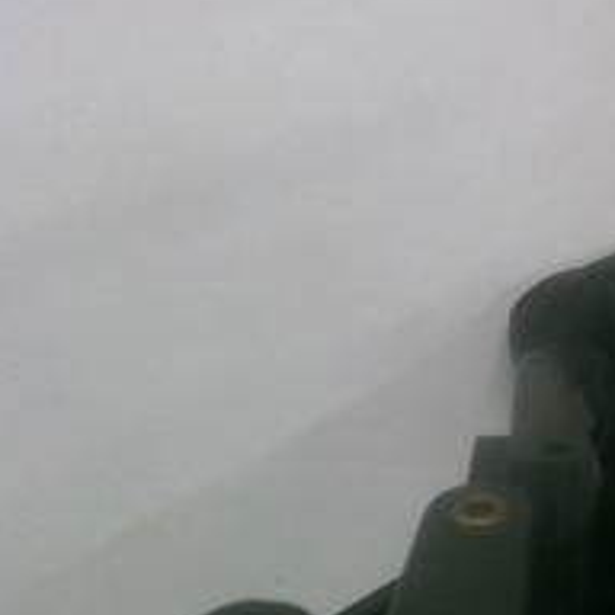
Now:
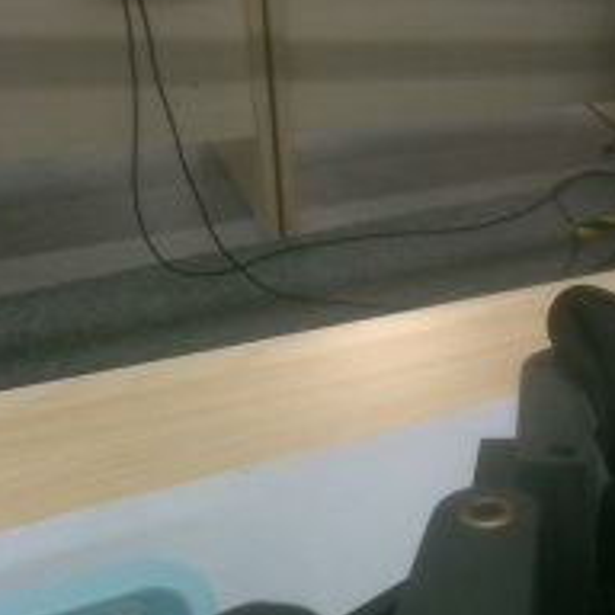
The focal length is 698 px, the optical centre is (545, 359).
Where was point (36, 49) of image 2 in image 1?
out of view
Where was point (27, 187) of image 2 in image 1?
out of view
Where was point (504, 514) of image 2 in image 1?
on the gripper
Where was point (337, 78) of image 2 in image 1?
out of view
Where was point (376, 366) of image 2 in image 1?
out of view
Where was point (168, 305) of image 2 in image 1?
out of view
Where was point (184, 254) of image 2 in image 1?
out of view
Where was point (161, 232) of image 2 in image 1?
out of view
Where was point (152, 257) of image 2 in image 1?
out of view
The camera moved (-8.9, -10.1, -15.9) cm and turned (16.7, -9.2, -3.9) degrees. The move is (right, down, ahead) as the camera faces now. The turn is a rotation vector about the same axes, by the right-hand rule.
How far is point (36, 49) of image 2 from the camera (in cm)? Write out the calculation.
In image 1: out of view, so can't triangulate
Depth by eye ≈ 101.9 cm
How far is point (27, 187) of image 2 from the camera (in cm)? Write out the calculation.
In image 1: out of view, so can't triangulate
Depth by eye ≈ 142.6 cm
